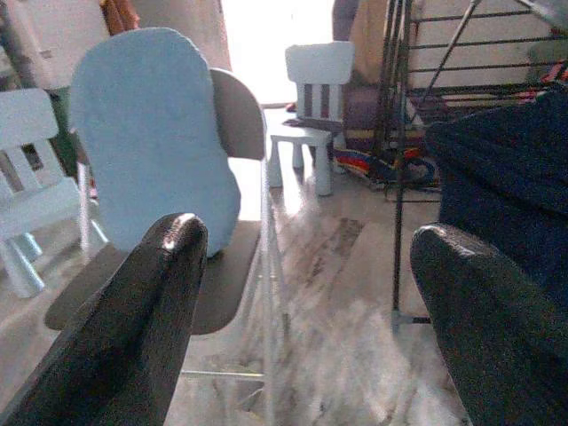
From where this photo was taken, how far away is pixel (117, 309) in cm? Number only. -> 6.2
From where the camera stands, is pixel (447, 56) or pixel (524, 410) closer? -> pixel (524, 410)
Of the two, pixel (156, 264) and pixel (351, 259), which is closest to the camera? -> pixel (156, 264)
